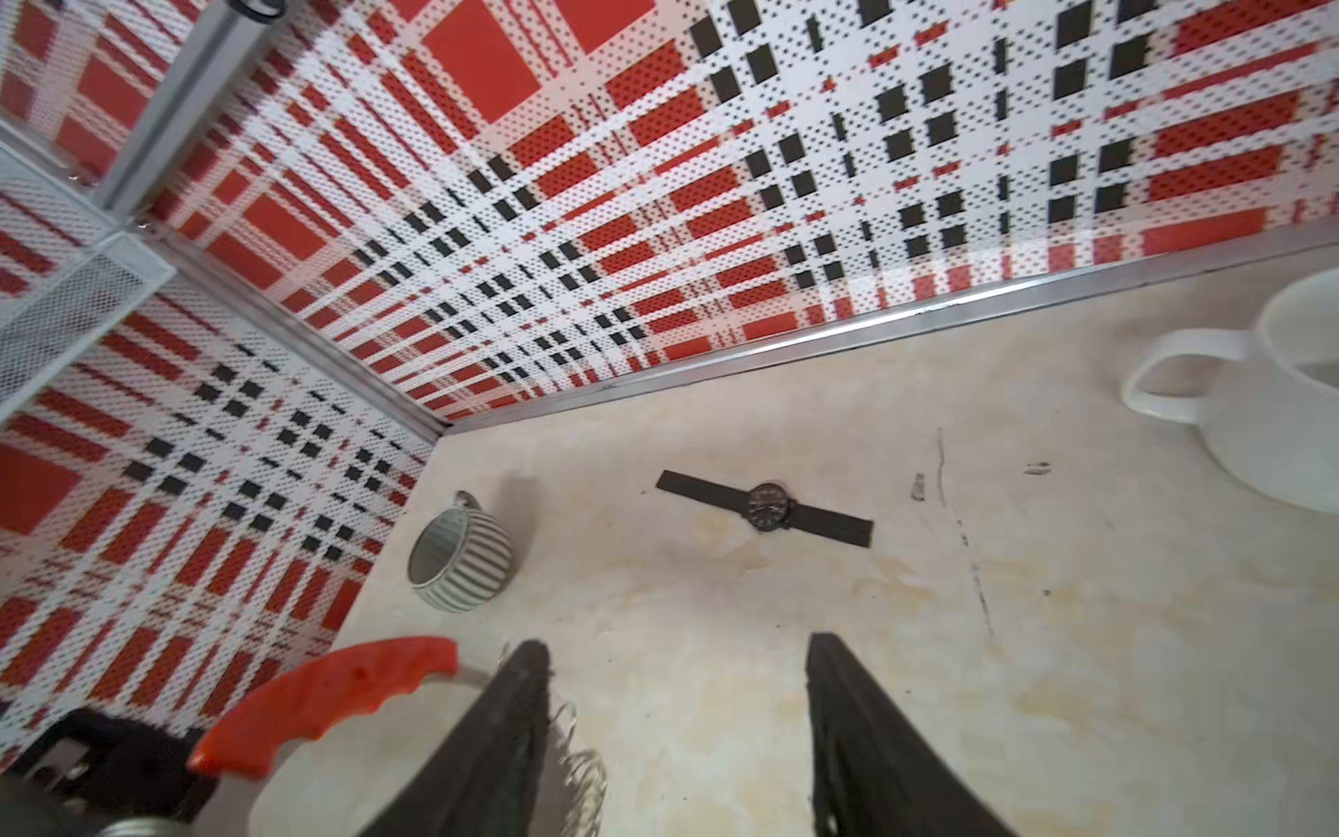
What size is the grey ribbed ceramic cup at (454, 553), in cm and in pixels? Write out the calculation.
True size ~ 10.9 cm
Edge pixels: (426, 528), (496, 591)
Size in the image = sqrt((496 - 426)**2 + (591 - 528)**2) = 94 px
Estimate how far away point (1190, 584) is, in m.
0.26
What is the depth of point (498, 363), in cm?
71.4
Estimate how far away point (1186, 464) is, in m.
0.28
